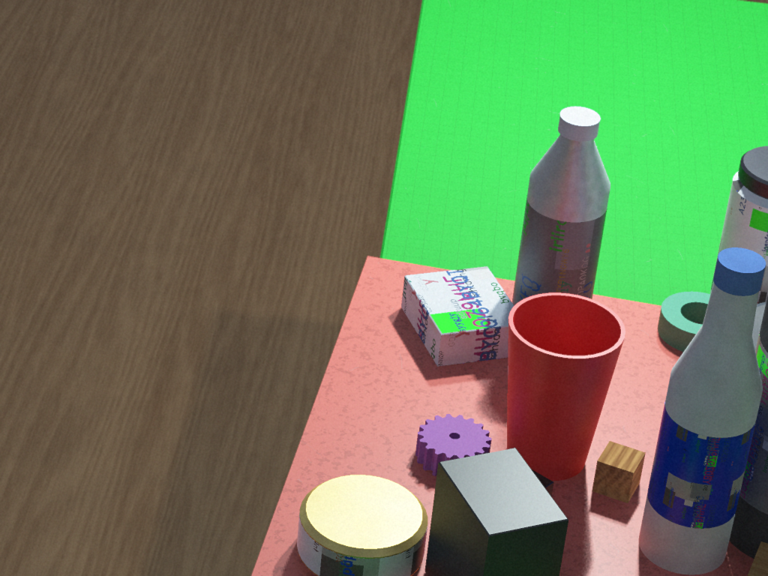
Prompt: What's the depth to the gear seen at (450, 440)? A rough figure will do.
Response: About 5 ft.

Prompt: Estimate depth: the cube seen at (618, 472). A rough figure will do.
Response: About 5 ft.

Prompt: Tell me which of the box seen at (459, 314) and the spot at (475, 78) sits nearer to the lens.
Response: The box seen at (459, 314).

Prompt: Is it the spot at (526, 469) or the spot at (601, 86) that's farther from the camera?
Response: The spot at (601, 86).

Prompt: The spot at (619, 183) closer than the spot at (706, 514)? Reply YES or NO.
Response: NO.

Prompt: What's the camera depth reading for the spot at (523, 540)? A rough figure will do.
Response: About 4 ft.

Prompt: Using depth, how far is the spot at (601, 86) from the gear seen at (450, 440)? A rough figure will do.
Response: About 2 ft.

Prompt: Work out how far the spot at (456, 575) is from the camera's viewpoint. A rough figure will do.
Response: About 4 ft.

